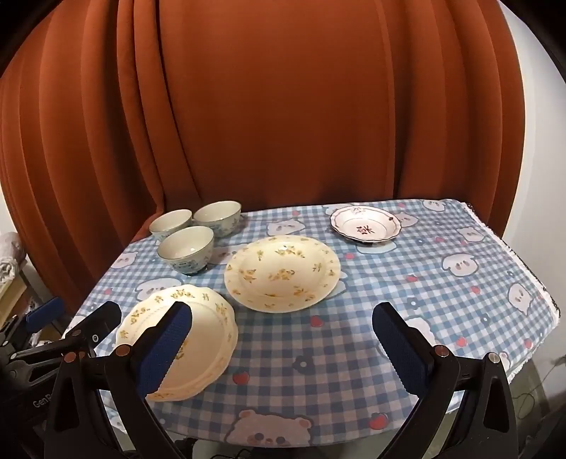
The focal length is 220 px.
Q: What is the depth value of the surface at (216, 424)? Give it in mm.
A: 190 mm
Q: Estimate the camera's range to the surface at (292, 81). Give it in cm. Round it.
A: 45 cm
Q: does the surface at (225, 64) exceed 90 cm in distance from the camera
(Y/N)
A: N
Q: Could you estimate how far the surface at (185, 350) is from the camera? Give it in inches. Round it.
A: 11 in
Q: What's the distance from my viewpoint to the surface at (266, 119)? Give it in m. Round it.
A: 0.51 m
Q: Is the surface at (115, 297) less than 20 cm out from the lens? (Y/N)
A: N
